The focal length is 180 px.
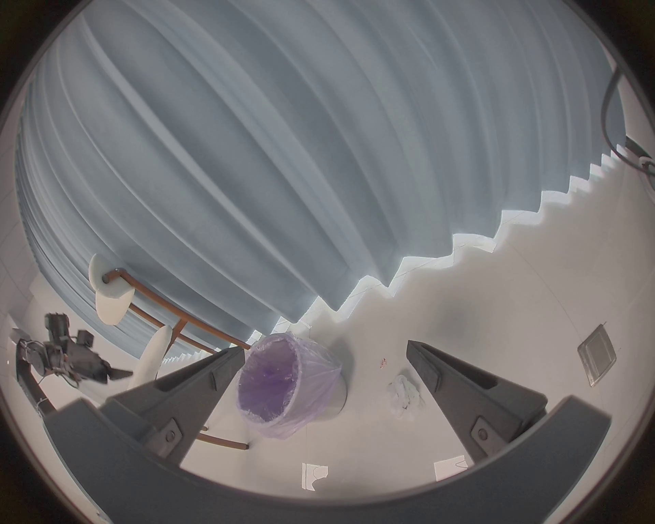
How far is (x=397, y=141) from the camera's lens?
0.31 meters

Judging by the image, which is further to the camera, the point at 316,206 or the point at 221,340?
the point at 221,340

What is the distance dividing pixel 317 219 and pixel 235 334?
24.13 inches

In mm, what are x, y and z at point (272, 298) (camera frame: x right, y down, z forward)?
(-211, 134, 653)

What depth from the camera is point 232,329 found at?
0.68 meters

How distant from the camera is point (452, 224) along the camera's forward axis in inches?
18.22

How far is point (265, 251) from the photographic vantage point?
59.2cm

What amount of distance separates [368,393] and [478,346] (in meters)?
0.31

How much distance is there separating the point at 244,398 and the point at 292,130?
2.134 feet

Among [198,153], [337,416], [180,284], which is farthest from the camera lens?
[180,284]

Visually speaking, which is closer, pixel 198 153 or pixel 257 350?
pixel 198 153

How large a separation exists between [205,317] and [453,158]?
43.30 inches

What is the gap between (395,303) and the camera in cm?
56.6

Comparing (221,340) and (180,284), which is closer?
(180,284)

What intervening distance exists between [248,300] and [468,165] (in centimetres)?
87.5

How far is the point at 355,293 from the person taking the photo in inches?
27.40

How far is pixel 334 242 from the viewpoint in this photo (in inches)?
22.49

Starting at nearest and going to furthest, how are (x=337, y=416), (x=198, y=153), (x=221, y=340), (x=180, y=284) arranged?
1. (x=198, y=153)
2. (x=337, y=416)
3. (x=180, y=284)
4. (x=221, y=340)

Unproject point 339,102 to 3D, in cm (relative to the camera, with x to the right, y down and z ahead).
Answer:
(2.4, -34.4, 29.6)

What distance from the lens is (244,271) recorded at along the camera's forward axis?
566 millimetres

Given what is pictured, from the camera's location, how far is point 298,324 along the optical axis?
741mm

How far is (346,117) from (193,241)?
20.53 inches

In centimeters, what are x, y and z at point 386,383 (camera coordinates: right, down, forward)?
(15.8, 32.6, 40.7)
